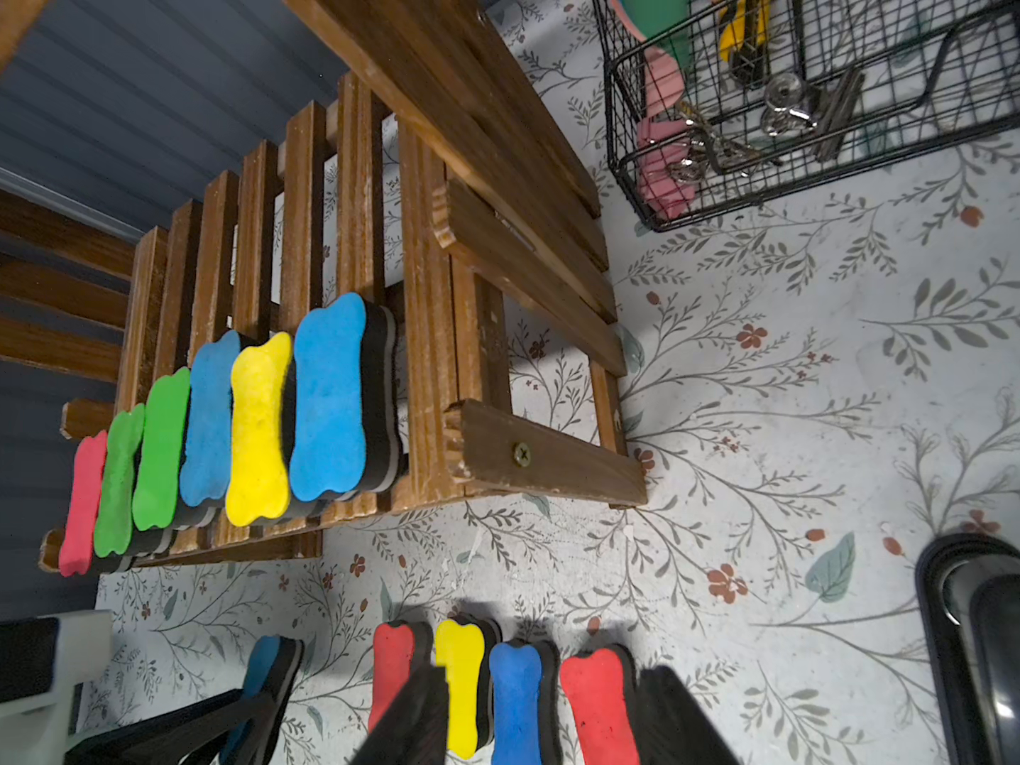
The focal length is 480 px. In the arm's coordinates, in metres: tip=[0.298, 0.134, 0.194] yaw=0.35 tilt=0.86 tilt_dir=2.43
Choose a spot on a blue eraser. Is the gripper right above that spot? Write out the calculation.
Blue eraser: at (527, 758)
Going straight down, the gripper lands at: (722, 606)
Offset right in the picture ≈ -0.107 m
Offset up in the picture ≈ -0.080 m
Picture right, in the arm's axes = (cos(yaw), sin(yaw)) = (cos(0.35), sin(0.35)) = (0.939, 0.343)
Picture up, in the arm's axes = (-sin(yaw), cos(yaw)) = (-0.343, 0.939)
Move = offset right × picture right + offset up × picture up = -0.107 × (0.939, 0.343) + (-0.080) × (-0.343, 0.939) = (-0.073, -0.112) m
Goal = tip + move = (0.298, 0.134) + (-0.073, -0.112) = (0.225, 0.022) m
Distance to move = √((-0.073)² + (-0.112)²) = 0.134 m
Lined up (within 0.02 m)? 0.134 ≥ 0.02, so no
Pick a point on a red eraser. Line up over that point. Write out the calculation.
Red eraser: at (598, 676)
Going straight down, the gripper lands at: (722, 606)
Offset right in the picture ≈ -0.063 m
Offset up in the picture ≈ -0.036 m
Picture right, in the arm's axes = (cos(yaw), sin(yaw)) = (cos(0.35), sin(0.35)) = (0.939, 0.343)
Picture up, in the arm's axes = (-sin(yaw), cos(yaw)) = (-0.343, 0.939)
Move = offset right × picture right + offset up × picture up = -0.063 × (0.939, 0.343) + (-0.036) × (-0.343, 0.939) = (-0.047, -0.055) m
Goal = tip + move = (0.298, 0.134) + (-0.047, -0.055) = (0.251, 0.079) m
Distance to move = √((-0.047)² + (-0.055)²) = 0.072 m
Lined up before the move (within 0.02 m)? 0.072 ≥ 0.02, so no
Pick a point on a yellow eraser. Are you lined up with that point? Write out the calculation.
Yellow eraser: at (258, 486)
Going straight down, the gripper lands at: (722, 606)
Offset right in the picture ≈ -0.139 m
Offset up in the picture ≈ 0.047 m
Picture right, in the arm's axes = (cos(yaw), sin(yaw)) = (cos(0.35), sin(0.35)) = (0.939, 0.343)
Picture up, in the arm's axes = (-sin(yaw), cos(yaw)) = (-0.343, 0.939)
Move = offset right × picture right + offset up × picture up = -0.139 × (0.939, 0.343) + 0.047 × (-0.343, 0.939) = (-0.147, -0.004) m
Goal = tip + move = (0.298, 0.134) + (-0.147, -0.004) = (0.151, 0.130) m
Distance to move = √((-0.147)² + (-0.004)²) = 0.147 m
Lined up (within 0.02 m)? 0.147 ≥ 0.02, so no
